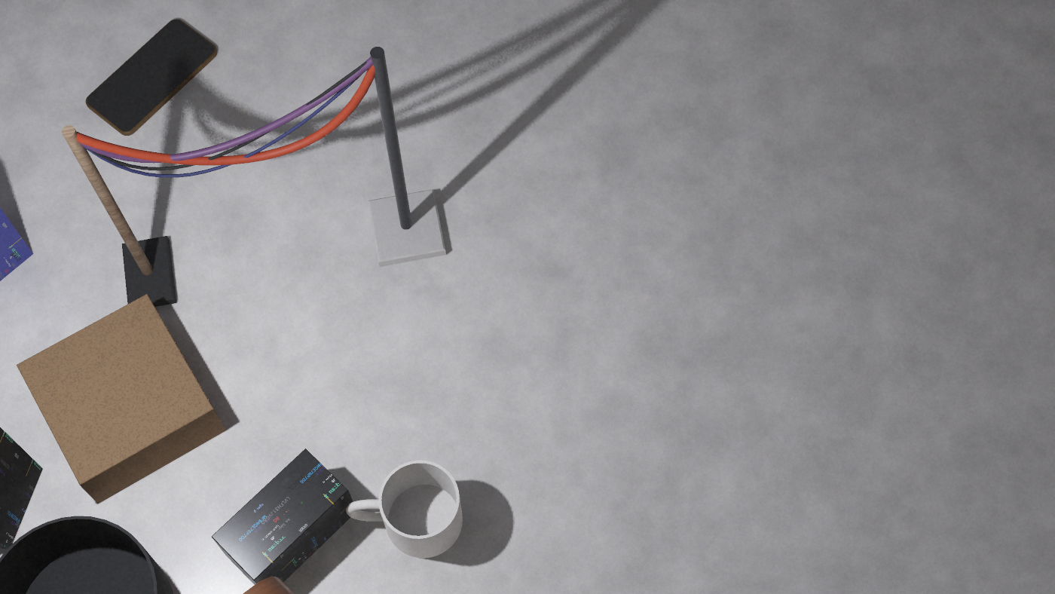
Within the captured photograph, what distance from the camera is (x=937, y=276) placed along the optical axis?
5.464 feet

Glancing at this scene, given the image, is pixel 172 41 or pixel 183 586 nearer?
pixel 183 586

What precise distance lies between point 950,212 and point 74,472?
39.91 inches

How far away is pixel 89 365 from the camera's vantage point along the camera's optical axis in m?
1.545

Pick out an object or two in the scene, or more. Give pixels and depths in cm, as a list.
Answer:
- box [285,521]: 146.7 cm

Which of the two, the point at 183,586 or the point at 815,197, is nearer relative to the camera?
the point at 183,586

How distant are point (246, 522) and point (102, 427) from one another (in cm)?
19.0

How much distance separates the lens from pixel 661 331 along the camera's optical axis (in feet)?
5.374

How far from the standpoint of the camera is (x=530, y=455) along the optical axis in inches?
62.20

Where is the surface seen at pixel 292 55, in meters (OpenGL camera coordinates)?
(-0.286, 0.294, -1.784)

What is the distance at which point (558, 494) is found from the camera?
1563mm

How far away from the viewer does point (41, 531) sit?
4.780ft

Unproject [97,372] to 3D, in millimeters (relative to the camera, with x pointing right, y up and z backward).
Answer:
(-453, -79, -1542)

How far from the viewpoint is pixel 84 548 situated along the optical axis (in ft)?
5.035

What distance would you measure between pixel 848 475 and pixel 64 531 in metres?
0.819

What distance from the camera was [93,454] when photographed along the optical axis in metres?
1.505

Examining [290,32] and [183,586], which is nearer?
[183,586]

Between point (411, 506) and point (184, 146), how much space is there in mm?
523
